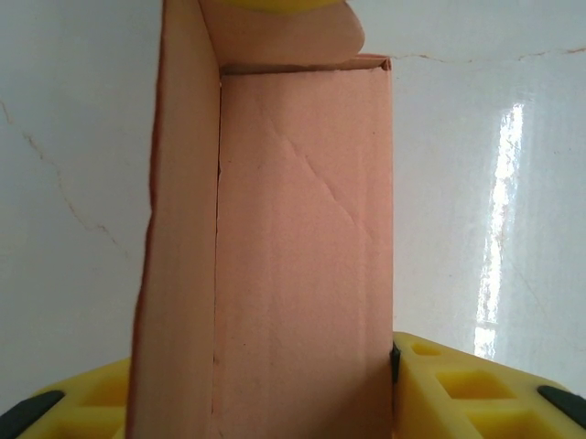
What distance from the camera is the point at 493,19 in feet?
0.592

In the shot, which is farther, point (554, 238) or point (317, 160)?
point (554, 238)

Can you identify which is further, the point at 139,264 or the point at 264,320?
the point at 139,264

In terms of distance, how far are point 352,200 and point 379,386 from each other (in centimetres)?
4.1

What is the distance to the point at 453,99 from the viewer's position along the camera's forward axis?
18.0 cm

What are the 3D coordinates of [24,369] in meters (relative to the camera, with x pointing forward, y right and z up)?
(0.188, -0.142, -0.080)

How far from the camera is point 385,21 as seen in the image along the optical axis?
0.184m

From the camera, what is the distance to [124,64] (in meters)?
0.192

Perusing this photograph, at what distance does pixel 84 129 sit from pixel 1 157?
4.9 centimetres

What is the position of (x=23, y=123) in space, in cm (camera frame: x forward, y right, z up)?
(19.4, -14.7, 5.2)

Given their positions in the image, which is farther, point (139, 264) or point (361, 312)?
point (139, 264)

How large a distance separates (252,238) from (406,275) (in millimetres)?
120

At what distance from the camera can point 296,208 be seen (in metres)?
0.080

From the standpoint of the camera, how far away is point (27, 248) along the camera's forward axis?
7.50 inches

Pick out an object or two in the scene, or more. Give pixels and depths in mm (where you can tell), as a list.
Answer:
- long side panel [179,230]
- paper box [302,256]: 79 mm

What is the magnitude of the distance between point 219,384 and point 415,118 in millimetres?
155

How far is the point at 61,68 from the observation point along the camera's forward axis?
19.4 centimetres

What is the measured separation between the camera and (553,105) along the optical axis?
17.7cm
